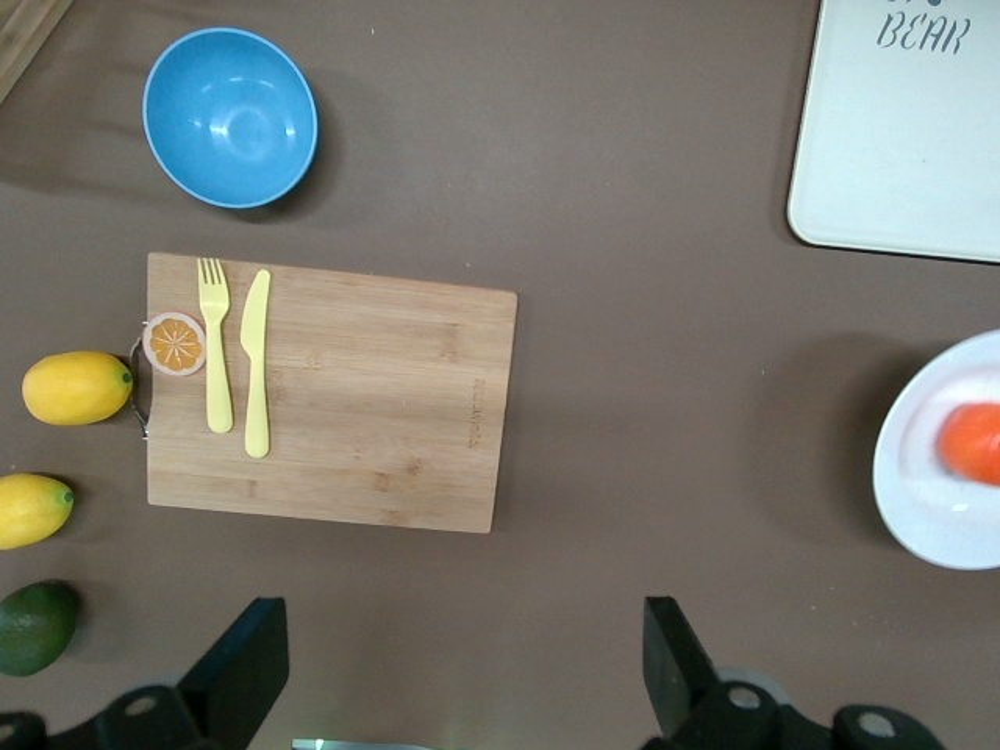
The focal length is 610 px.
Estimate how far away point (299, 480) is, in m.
0.577
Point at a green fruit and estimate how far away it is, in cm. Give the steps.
Location: (39, 610)
Opposite edges: (39, 583), (39, 671)
Size in the image = 671 - 583 = 88 px
Actual size ~ 7.8 cm
Depth = focal length * actual size / size in the image = 610 * 7.8 / 88 = 54.1 cm
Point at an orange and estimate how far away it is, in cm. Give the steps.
Location: (172, 336)
Opposite edges: (142, 342), (205, 342)
Size in the image = 205 - 142 = 63 px
Actual size ~ 5.5 cm
Depth = focal length * actual size / size in the image = 610 * 5.5 / 63 = 53.3 cm
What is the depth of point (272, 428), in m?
0.566
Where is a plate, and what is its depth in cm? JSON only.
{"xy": [942, 516], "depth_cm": 62.0}
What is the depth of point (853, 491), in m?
0.628
